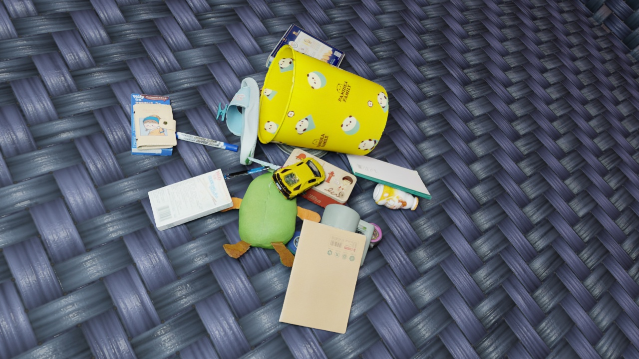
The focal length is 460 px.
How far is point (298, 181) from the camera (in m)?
0.978
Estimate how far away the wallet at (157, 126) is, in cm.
101.1
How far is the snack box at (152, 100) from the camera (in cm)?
103.9
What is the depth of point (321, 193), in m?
1.054
